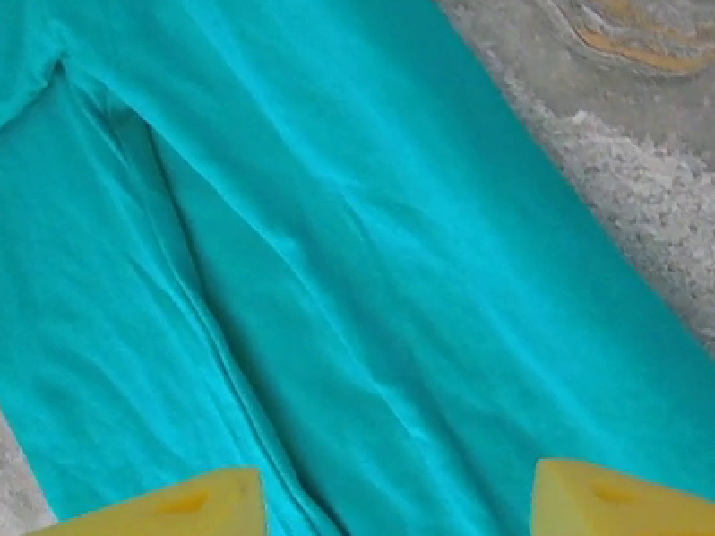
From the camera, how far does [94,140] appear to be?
0.740 ft

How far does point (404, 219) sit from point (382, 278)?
0.70 inches

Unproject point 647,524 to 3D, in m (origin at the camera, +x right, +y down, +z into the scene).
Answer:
(0.030, 0.027, 0.072)

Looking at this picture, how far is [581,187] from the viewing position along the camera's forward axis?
16.5 cm

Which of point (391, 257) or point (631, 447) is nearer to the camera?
point (631, 447)

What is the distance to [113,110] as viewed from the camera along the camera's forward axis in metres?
0.222

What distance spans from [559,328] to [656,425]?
0.031 m

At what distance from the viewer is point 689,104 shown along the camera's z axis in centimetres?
15.1

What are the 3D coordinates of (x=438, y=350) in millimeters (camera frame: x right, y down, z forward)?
(21, 21, 182)

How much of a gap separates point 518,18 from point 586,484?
121mm

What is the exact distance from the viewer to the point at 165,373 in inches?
8.93

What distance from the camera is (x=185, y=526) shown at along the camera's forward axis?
7.6 centimetres

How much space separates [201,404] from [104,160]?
8.3 cm

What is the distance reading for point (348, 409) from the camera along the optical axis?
197 millimetres

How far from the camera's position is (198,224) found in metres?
0.215

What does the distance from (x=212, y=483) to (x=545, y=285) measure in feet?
0.336

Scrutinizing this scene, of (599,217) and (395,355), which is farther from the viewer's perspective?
(395,355)

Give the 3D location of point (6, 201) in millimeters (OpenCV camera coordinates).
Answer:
(-124, -24, 252)

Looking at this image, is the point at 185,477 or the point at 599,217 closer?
the point at 599,217

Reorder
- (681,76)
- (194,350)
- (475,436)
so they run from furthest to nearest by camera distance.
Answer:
(194,350), (475,436), (681,76)

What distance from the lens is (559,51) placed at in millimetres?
163

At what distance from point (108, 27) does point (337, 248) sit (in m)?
0.101

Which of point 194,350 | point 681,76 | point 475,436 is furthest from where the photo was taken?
point 194,350
